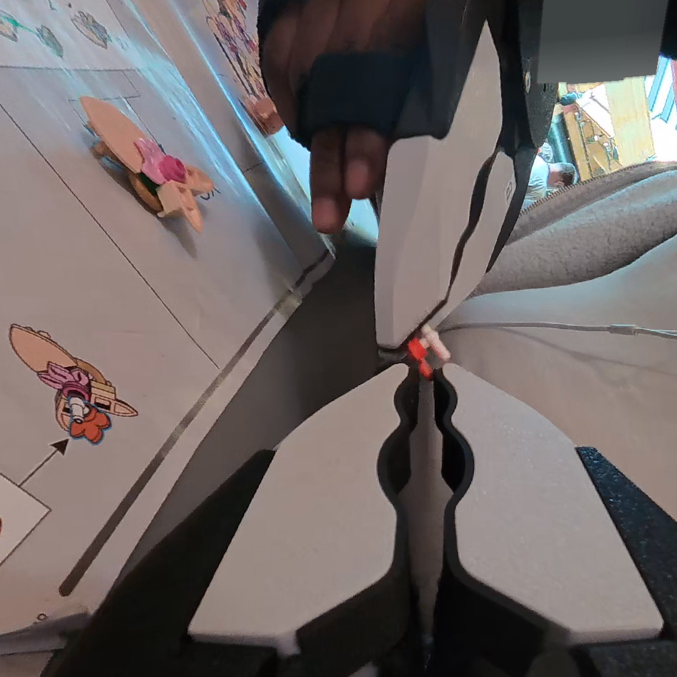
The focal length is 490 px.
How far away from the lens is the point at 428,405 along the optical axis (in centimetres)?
24.2

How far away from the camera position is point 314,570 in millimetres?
69

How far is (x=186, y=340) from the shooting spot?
6.30 inches

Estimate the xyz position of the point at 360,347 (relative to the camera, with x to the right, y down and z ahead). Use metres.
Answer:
(0.015, 0.008, 0.278)

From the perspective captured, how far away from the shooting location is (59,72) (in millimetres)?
167

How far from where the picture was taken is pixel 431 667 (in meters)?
0.160

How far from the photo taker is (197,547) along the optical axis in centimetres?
7.7

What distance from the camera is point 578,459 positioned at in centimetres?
8.2

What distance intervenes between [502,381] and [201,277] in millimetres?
149

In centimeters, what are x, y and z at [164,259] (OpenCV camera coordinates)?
(-5.1, -2.1, 16.9)

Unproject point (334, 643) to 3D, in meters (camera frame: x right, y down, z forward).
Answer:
(0.000, 0.042, 0.063)

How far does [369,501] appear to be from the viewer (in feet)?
0.264

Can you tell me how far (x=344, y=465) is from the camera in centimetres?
9.0
